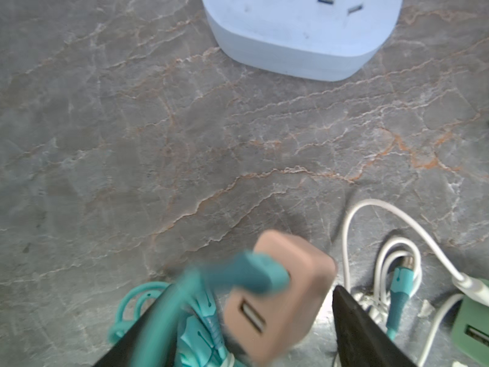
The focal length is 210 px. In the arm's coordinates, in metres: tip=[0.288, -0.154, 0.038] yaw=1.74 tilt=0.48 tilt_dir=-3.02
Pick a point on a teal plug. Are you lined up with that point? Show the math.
Teal plug: at (401, 288)
Going straight down, the gripper lands at: (258, 297)
Gap right in the picture ≈ 0.084 m
Gap up in the picture ≈ -0.008 m, ignoring height (the point only appears above the landing spot because of the viewpoint)
Picture right, in the arm's axes = (cos(yaw), sin(yaw)) = (cos(1.74), sin(1.74)) = (-0.168, 0.986)
Picture up, in the arm's axes = (-sin(yaw), cos(yaw)) = (-0.986, -0.168)
Move = gap right × picture right + gap up × picture up = 0.084 × (-0.168, 0.986) + (-0.008) × (-0.986, -0.168) = (-0.006, 0.084) m
Target = tip + move = (0.288, -0.154) + (-0.006, 0.084) = (0.282, -0.070) m
Length of the move = √((-0.006)² + 0.084²) = 0.084 m
Lined up (within 0.02 m)? 0.084 ≥ 0.02, so no
